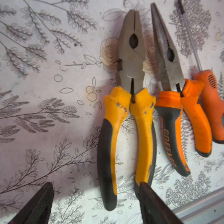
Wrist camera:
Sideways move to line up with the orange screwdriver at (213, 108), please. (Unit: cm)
right: 14.1 centimeters

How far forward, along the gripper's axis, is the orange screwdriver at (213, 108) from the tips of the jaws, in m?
0.074 meters

